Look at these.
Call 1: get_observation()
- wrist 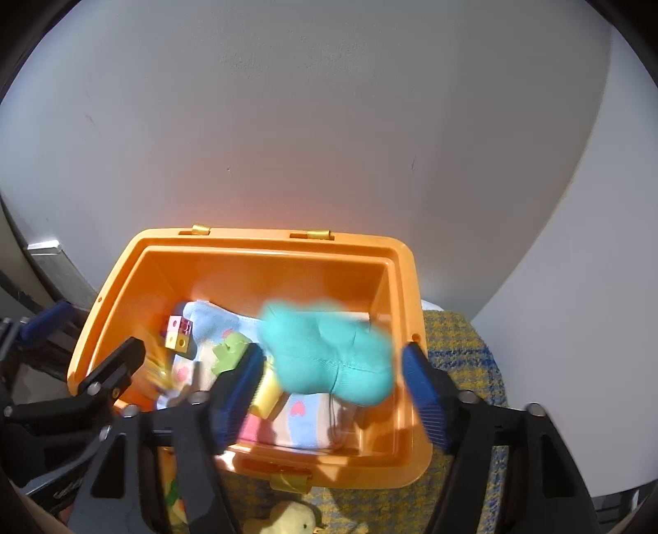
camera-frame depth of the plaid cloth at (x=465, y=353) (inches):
13
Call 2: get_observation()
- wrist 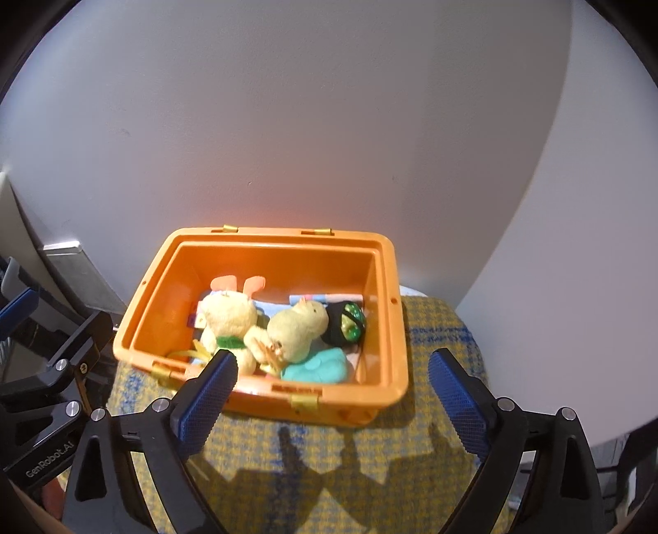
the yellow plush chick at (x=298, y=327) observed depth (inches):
11
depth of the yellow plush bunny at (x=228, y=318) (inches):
11
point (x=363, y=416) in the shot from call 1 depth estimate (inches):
9
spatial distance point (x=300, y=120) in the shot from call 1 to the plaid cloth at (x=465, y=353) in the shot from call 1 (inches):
14
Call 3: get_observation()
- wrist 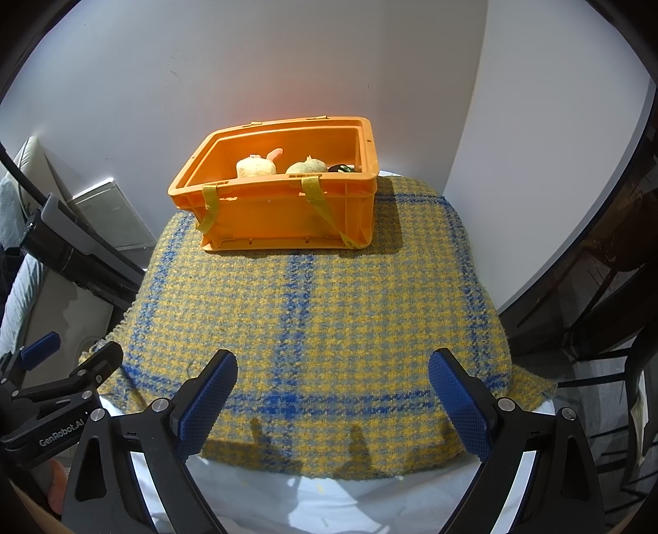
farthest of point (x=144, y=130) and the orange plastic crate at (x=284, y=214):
point (x=144, y=130)
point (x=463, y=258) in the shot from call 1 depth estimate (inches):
12
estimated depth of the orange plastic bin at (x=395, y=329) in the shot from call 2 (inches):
9
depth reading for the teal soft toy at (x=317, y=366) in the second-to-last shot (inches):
11
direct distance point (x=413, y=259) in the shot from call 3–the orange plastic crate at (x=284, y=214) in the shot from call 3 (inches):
8
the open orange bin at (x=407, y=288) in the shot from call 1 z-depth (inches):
8
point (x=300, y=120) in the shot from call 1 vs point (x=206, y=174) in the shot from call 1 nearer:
point (x=300, y=120) in the shot from call 1
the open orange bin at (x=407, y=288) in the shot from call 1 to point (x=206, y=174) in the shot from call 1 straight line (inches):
10
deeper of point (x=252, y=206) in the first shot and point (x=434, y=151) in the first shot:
point (x=252, y=206) in the first shot
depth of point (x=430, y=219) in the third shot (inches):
17
